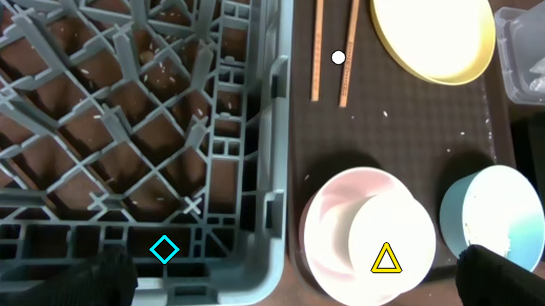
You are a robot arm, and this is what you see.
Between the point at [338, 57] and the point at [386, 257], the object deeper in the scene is the point at [338, 57].
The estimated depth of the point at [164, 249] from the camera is 286 mm.
